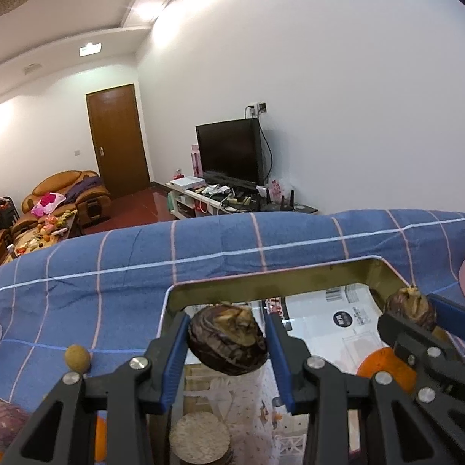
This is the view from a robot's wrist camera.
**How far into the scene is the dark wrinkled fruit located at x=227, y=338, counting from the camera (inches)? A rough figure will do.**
4 in

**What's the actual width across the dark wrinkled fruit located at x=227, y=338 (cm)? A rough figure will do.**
3 cm

